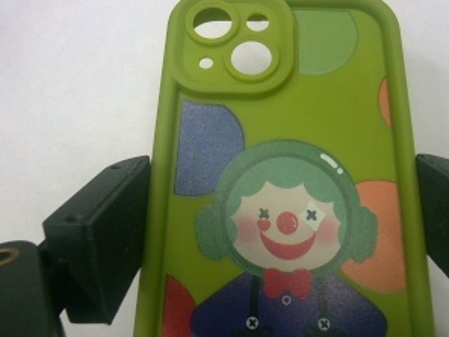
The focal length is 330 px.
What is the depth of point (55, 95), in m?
0.170
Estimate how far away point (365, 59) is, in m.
0.096
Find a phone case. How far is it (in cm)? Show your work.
Pixel: (283, 272)
Endpoints: (151, 181), (416, 181)
Size in pixels = 416 - 151 = 265 px
Actual size ≈ 7.1 cm
Depth = focal length * actual size / size in pixels = 330 * 7.1 / 265 = 8.8 cm
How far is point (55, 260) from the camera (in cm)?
6.4
